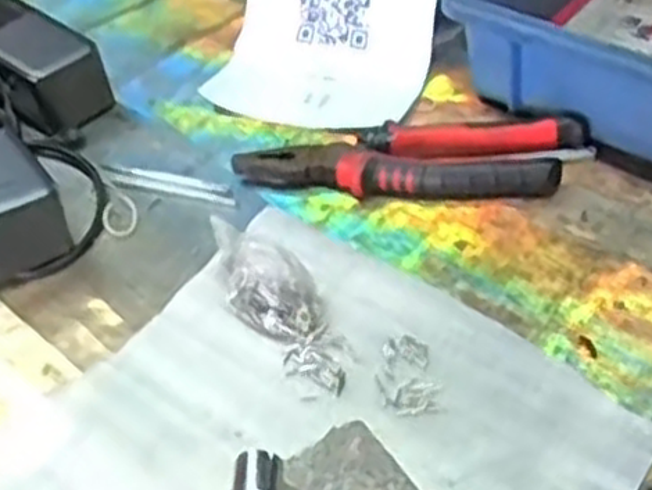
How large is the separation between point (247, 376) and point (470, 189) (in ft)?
0.599

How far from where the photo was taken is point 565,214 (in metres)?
0.564

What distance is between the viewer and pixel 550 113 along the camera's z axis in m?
0.612

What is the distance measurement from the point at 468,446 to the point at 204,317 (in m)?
0.167

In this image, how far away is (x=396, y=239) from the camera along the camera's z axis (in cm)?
55.6

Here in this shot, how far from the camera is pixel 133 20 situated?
787 millimetres

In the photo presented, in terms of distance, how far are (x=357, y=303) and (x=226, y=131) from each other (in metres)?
0.191

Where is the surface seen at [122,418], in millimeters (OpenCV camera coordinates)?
(-100, 85, 476)

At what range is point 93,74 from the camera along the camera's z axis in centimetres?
67.5

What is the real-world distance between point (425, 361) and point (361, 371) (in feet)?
0.110

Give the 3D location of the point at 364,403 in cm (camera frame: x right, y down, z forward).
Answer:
(1.9, 8.0, 48.0)

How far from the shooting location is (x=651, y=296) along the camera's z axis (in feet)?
1.676

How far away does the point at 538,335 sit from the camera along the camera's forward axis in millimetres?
497

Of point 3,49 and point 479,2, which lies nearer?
point 479,2

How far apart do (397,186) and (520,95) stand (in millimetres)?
109

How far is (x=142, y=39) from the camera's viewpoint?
0.761 metres

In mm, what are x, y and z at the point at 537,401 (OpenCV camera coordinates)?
(105, 78, 463)

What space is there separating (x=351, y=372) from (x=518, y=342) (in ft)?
0.290

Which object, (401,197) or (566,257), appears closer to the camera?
(566,257)

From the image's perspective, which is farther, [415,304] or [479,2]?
[479,2]

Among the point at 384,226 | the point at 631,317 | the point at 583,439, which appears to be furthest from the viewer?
the point at 384,226

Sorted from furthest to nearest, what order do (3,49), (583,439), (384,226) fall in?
1. (3,49)
2. (384,226)
3. (583,439)

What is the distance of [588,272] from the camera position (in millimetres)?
526
